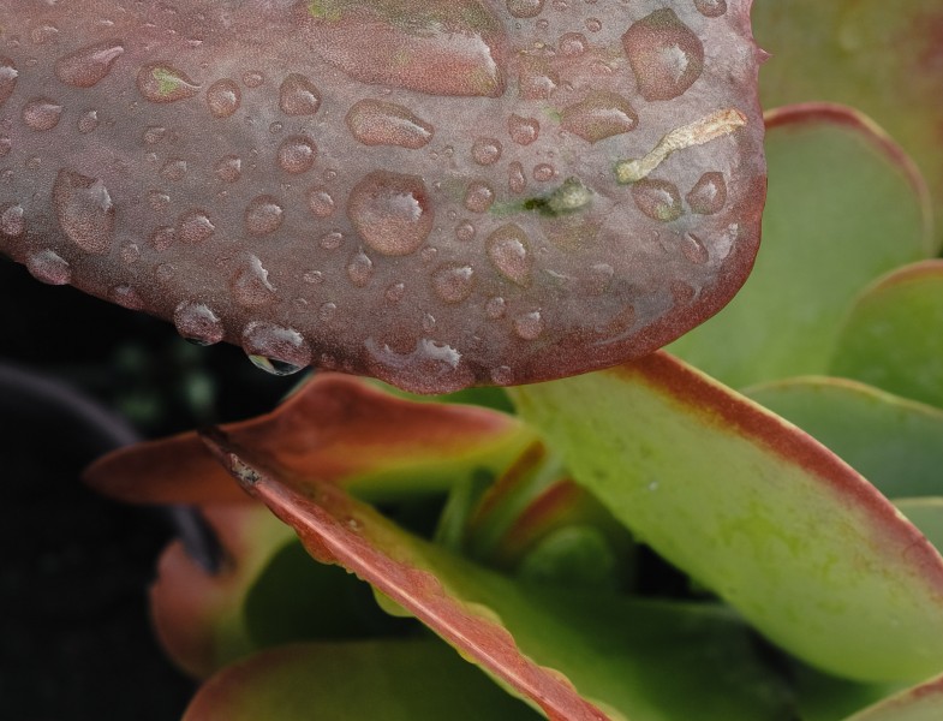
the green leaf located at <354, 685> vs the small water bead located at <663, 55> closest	small water bead
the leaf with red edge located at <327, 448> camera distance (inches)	6.8
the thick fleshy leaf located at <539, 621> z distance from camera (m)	0.172
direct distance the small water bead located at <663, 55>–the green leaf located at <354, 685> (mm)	74
